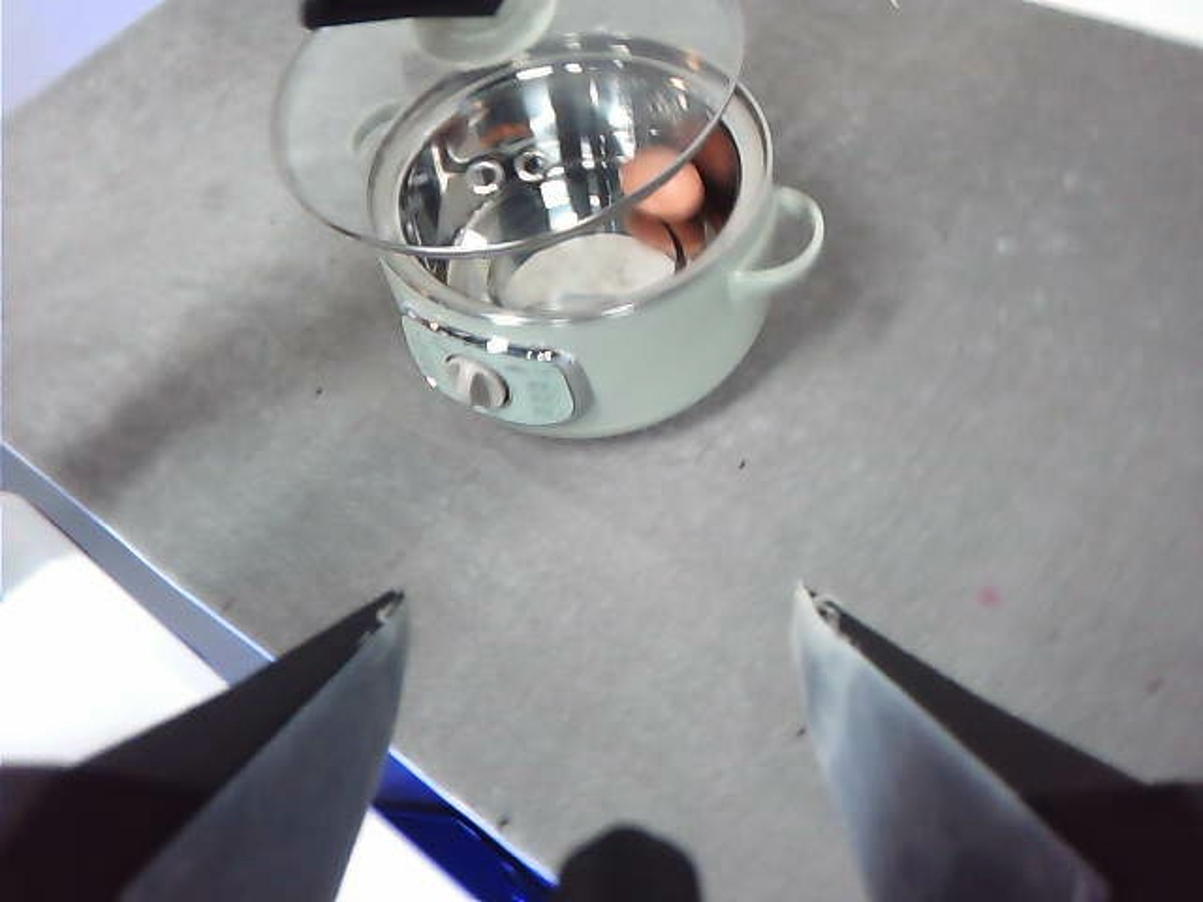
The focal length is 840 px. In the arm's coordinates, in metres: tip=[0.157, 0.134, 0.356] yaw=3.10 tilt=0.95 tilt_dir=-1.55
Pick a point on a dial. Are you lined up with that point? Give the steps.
Dial: at (482, 384)
Going straight down, the gripper lands at: (666, 875)
Offset right in the picture ≈ -0.093 m
Offset up in the picture ≈ 0.233 m
Picture right, in the arm's axes = (cos(yaw), sin(yaw)) = (cos(3.10), sin(3.10)) = (-0.999, 0.042)
Picture up, in the arm's axes = (-sin(yaw), cos(yaw)) = (-0.042, -0.999)
Move = offset right × picture right + offset up × picture up = -0.093 × (-0.999, 0.042) + 0.233 × (-0.042, -0.999) = (0.083, -0.237) m
New position = tip + move = (0.157, 0.134) + (0.083, -0.237) = (0.240, -0.103) m
Distance to move = √(0.083² + (-0.237)²) = 0.251 m
Lined up (within 0.02 m)? 0.251 ≥ 0.02, so no
